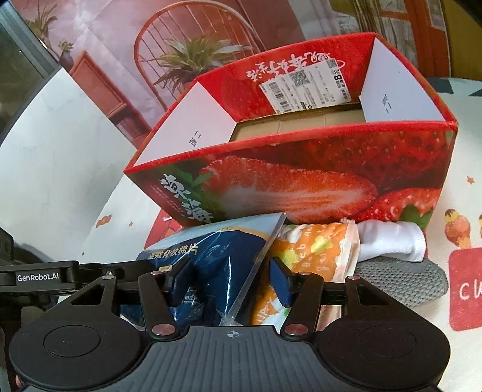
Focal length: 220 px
the spot at x=372, y=146 depth: 11.6cm
the red box at x=302, y=180 z distance from camera: 16.6cm
est. distance the white rolled sock at x=392, y=242 to the spot at x=149, y=333: 17.6cm
deeper object, the spot at x=153, y=124 vs the white rolled sock at x=392, y=242: the spot at x=153, y=124
